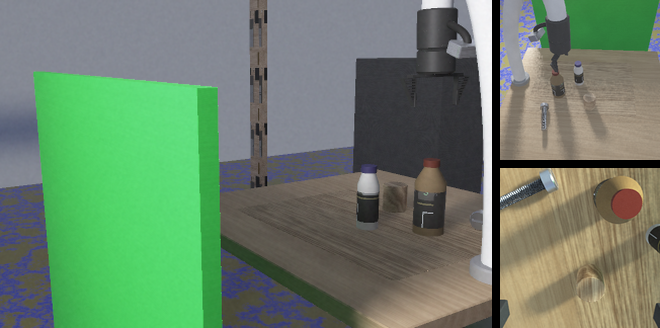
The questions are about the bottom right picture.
<question>My fingers vs the bottle at [620, 201]: how far apart, left to right? A rough figure will do.</question>
<answer>It's 0.04 m to the right.</answer>
<question>Where does the bolt sit, left or right, with respect to the gripper?</question>
<answer>I'm going with left.</answer>
<question>Are my fingertips within 0.3 m of the cylinder?</question>
<answer>Yes</answer>
<question>remaining gripper advance to the bolt? A rough figure will do.</question>
<answer>0.21 m more.</answer>
